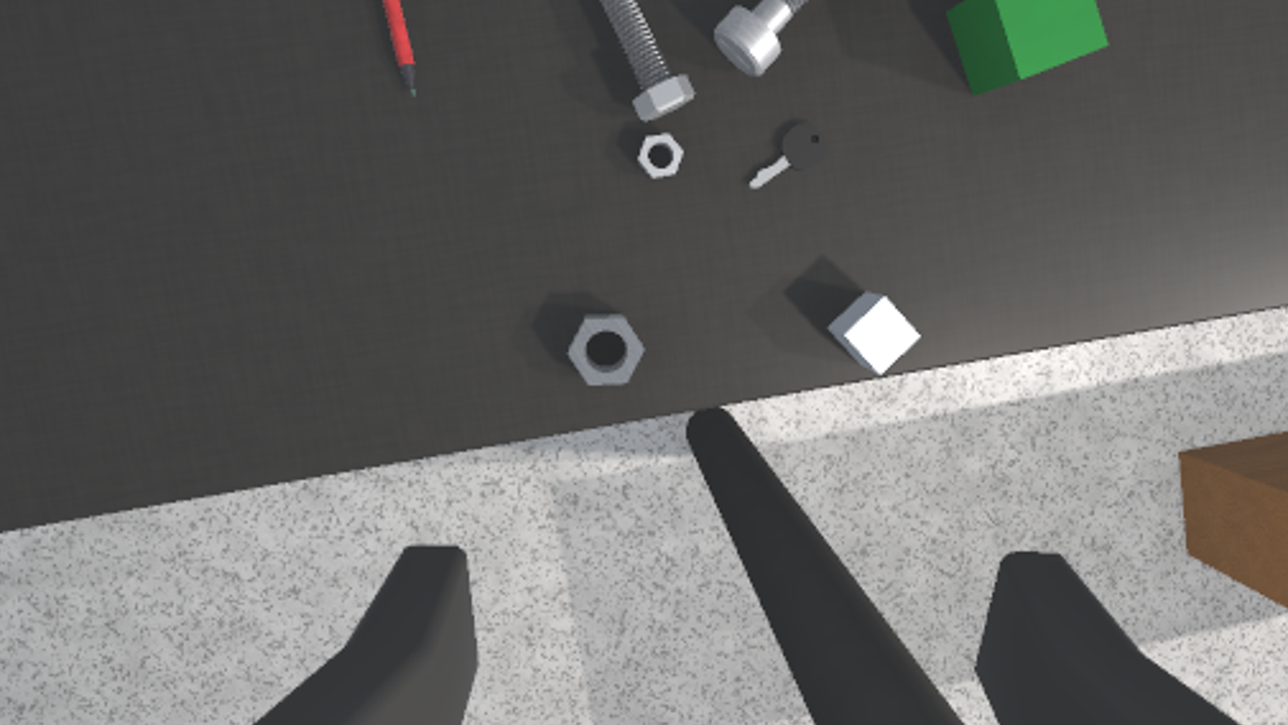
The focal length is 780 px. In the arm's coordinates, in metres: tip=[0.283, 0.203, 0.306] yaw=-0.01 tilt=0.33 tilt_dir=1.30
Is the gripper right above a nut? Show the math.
Nut: pixel (613, 371)
Spot straight below the gripper: (631, 339)
Error right in the image ≈ -0.009 m
Error up in the image ≈ -0.016 m
Image right, in the arm's axes = (cos(yaw), sin(yaw)) = (cos(-0.01), sin(-0.01)) = (1.000, -0.010)
Image up, in the arm's axes = (-sin(yaw), cos(yaw)) = (0.010, 1.000)
Move = error right × image right + error up × image up = -0.009 × (1.000, -0.010) + (-0.016) × (0.010, 1.000) = (-0.009, -0.016) m
New position = tip + move = (0.283, 0.203) + (-0.009, -0.016) = (0.274, 0.187) m
Length of the move = √((-0.009)² + (-0.016)²) = 0.018 m
Lined up (within 0.02 m)? 0.018 < 0.02, so yes
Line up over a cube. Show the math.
Cube: pixel (873, 333)
Spot straight below the gripper: (631, 339)
Error right in the image ≈ 0.116 m
Error up in the image ≈ 0.004 m
Image right, in the arm's axes = (cos(yaw), sin(yaw)) = (cos(-0.01), sin(-0.01)) = (1.000, -0.010)
Image up, in the arm's axes = (-sin(yaw), cos(yaw)) = (0.010, 1.000)
Move = error right × image right + error up × image up = 0.116 × (1.000, -0.010) + 0.004 × (0.010, 1.000) = (0.116, 0.003) m
New position = tip + move = (0.283, 0.203) + (0.116, 0.003) = (0.399, 0.206) m
Length of the move = √(0.116² + 0.003²) = 0.116 m
Lined up to begin with (within 0.02 m)? 0.116 ≥ 0.02, so no
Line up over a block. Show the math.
Block: pixel (1026, 24)
Spot straight below the gripper: (631, 339)
Error right in the image ≈ 0.175 m
Error up in the image ≈ 0.147 m
Image right, in the arm's axes = (cos(yaw), sin(yaw)) = (cos(-0.01), sin(-0.01)) = (1.000, -0.010)
Image up, in the arm's axes = (-sin(yaw), cos(yaw)) = (0.010, 1.000)
Move = error right × image right + error up × image up = 0.175 × (1.000, -0.010) + 0.147 × (0.010, 1.000) = (0.176, 0.145) m
New position = tip + move = (0.283, 0.203) + (0.176, 0.145) = (0.459, 0.348) m
Length of the move = √(0.176² + 0.145²) = 0.228 m
Lined up to begin with (within 0.02 m)? 0.228 ≥ 0.02, so no
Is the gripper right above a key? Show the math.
Key: pixel (797, 151)
Spot straight below the gripper: (631, 339)
Error right in the image ≈ 0.082 m
Error up in the image ≈ 0.092 m
Image right, in the arm's axes = (cos(yaw), sin(yaw)) = (cos(-0.01), sin(-0.01)) = (1.000, -0.010)
Image up, in the arm's axes = (-sin(yaw), cos(yaw)) = (0.010, 1.000)
Move = error right × image right + error up × image up = 0.082 × (1.000, -0.010) + 0.092 × (0.010, 1.000) = (0.083, 0.091) m
New position = tip + move = (0.283, 0.203) + (0.083, 0.091) = (0.366, 0.294) m
Length of the move = √(0.083² + 0.091²) = 0.123 m
Lined up (within 0.02 m)? 0.123 ≥ 0.02, so no
